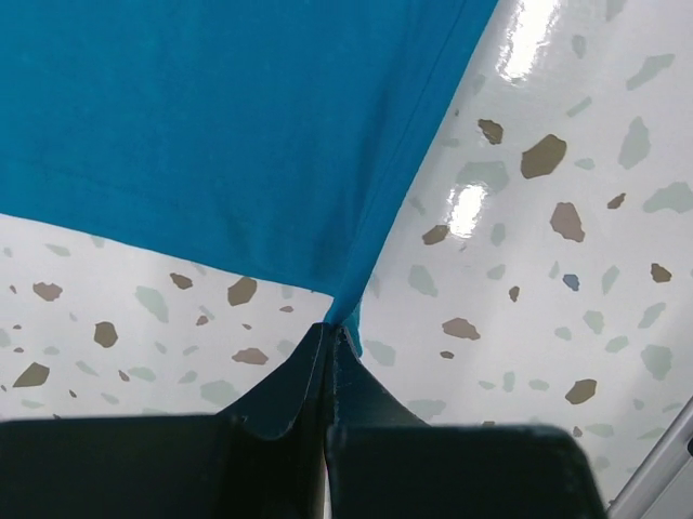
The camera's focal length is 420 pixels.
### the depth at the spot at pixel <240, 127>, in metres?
About 0.191m.

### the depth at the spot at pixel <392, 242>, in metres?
About 0.208m.

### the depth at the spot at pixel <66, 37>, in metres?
About 0.181m.

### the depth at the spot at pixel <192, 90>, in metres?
About 0.186m.

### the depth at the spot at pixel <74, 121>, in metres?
About 0.195m.

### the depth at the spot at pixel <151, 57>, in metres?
About 0.182m.

